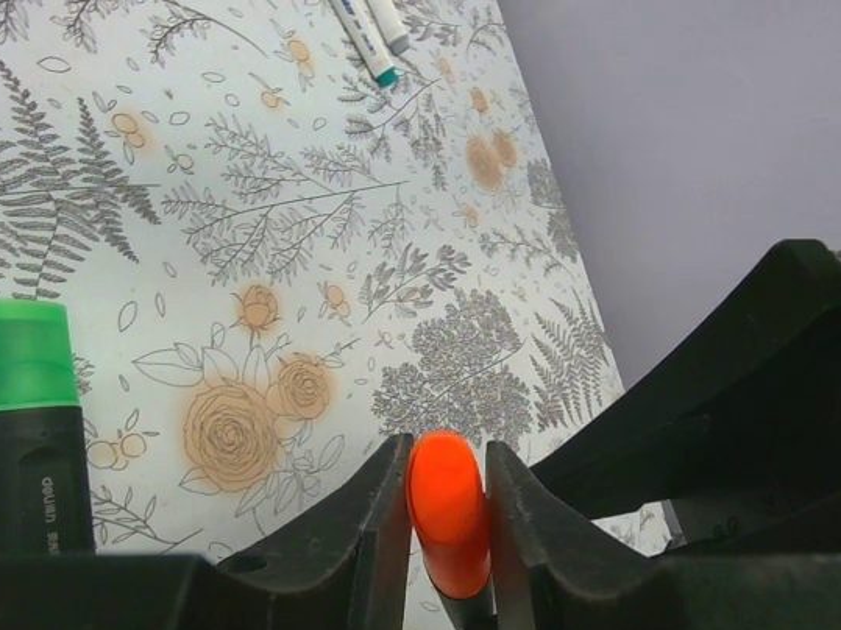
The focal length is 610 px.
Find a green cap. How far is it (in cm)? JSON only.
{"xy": [17, 339], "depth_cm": 17.4}
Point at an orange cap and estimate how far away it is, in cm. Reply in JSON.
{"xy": [447, 507], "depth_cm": 12.1}
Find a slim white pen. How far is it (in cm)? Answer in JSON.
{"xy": [361, 30], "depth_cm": 34.2}
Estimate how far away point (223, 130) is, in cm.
26.4
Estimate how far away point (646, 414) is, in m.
0.154
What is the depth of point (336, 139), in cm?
31.8
